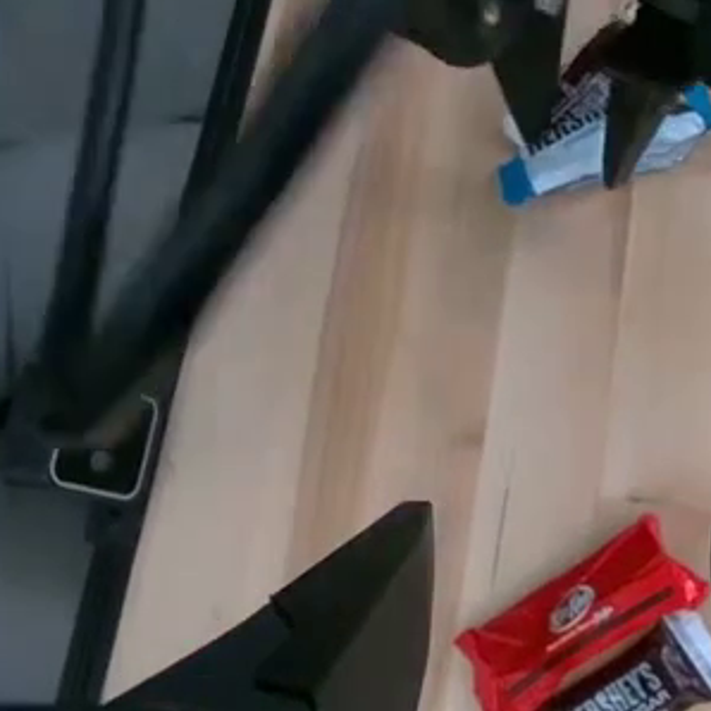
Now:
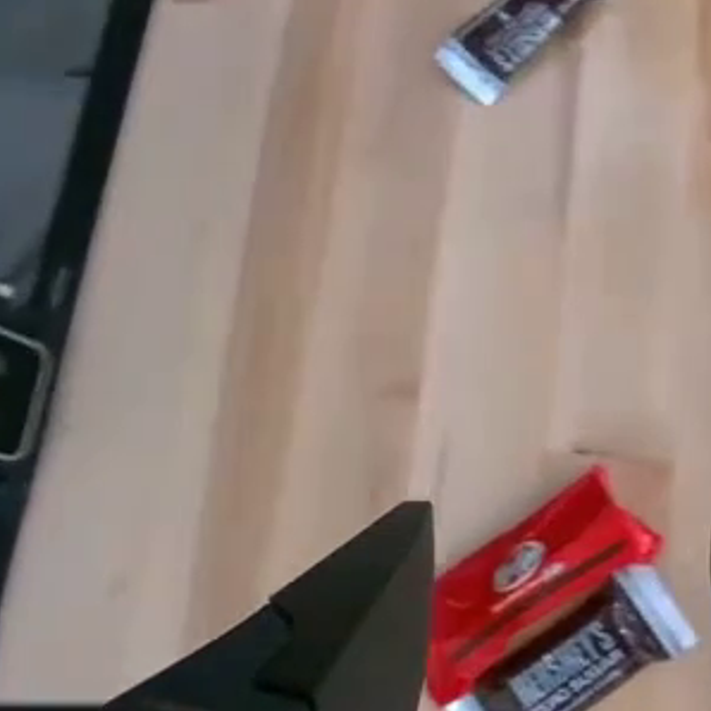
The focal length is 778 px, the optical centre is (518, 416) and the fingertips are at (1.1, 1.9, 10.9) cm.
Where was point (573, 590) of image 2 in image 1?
[623, 633]
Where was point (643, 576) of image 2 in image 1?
[689, 621]
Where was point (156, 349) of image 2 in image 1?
[251, 402]
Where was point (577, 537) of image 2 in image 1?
[628, 583]
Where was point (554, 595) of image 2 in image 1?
[605, 637]
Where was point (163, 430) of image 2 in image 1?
[256, 475]
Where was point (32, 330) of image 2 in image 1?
[145, 385]
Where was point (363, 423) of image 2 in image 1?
[431, 467]
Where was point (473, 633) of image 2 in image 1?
[529, 670]
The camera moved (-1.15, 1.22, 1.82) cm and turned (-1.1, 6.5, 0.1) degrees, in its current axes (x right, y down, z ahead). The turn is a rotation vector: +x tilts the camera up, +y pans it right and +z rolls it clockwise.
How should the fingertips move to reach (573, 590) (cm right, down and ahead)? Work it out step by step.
Match in image 1: (623, 633)
Lens distortion: small
Corrected for the turn = (623, 633) rotated by (1.1, -6.5, -0.1) degrees = (534, 615)
Disparity in x = 534 - 573 = -39 px
Pixels from centre = 534 - 518 = 16 px
Depth = (focal length * move right - pixels from centre * move ahead) / disparity = (778 * (-1.15) - 16 * 1.82) / (-39) = (-894.7 - 29.12) / (-39) = -923.82 / (-39) = 23.7 cm
Right of the camera = (x - centre x) * depth / focal length = (573 - 518) * 23.7 / 778 = 1.7 cm
Down from the camera = (y - centre y) * depth / focal length = (590 - 416) * 23.7 / 778 = 5.3 cm
Offset = (right, down, depth) - fingertips = (1.7, 5.3, 23.7) - (1.1, 1.9, 10.9) = (0.6, 3.4, 12.8) cm
Would the fingertips close on that exact spot? no
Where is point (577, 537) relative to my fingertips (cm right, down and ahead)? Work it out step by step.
Match in image 1: (628, 583)
Lens distortion: small
Corrected for the turn = (628, 583) rotated by (1.1, -6.5, -0.1) degrees = (539, 566)
Disparity in x = 539 - 577 = -38 px
Pixels from centre = 539 - 518 = 21 px
Depth = (focal length * move right - pixels from centre * move ahead) / disparity = (778 * (-1.15) - 21 * 1.82) / (-38) = (-894.7 - 38.22) / (-38) = -932.92 / (-38) = 24.6 cm
Right of the camera = (x - centre x) * depth / focal length = (577 - 518) * 24.6 / 778 = 1.9 cm
Down from the camera = (y - centre y) * depth / focal length = (537 - 416) * 24.6 / 778 = 3.8 cm
Offset = (right, down, depth) - fingertips = (1.9, 3.8, 24.6) - (1.1, 1.9, 10.9) = (0.8, 1.9, 13.7) cm
Would the fingertips close on that exact spot? no
